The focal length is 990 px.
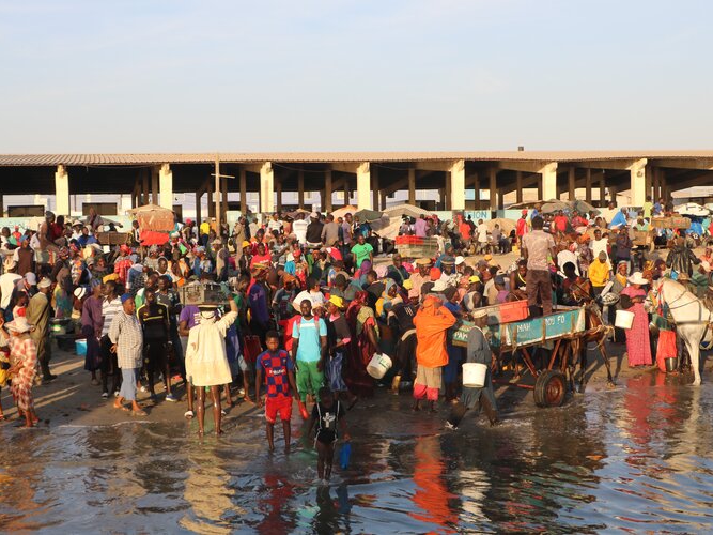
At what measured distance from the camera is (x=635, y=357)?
17.0m

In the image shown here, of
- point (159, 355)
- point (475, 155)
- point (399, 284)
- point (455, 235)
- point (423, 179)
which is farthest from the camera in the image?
point (423, 179)

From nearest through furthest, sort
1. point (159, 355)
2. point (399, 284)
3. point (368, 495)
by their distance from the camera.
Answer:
point (368, 495) → point (159, 355) → point (399, 284)

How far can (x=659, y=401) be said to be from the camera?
1513 centimetres

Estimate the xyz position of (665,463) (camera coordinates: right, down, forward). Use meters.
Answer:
(3.62, 2.30, 11.63)

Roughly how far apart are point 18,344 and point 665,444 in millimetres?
8613

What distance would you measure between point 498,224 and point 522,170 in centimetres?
664

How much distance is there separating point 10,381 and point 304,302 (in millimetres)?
4374

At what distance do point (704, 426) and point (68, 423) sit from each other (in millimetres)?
8711

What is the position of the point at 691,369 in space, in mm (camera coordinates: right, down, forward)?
(5890, 1797, 17450)

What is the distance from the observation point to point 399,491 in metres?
10.7

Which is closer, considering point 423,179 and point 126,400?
point 126,400

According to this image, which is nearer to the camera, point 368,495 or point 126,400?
point 368,495

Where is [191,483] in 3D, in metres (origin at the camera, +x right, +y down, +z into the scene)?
(-1.81, 2.36, 10.90)

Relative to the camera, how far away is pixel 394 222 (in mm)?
29181

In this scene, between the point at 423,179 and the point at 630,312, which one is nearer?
the point at 630,312

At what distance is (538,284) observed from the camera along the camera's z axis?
14.7m

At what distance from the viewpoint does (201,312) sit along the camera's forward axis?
13098 mm

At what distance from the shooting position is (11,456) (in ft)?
39.6

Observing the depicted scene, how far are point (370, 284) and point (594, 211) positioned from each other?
651 inches

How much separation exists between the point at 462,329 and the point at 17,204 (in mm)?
42350

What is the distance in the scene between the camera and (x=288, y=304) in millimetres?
16804

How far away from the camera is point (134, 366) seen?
1400cm
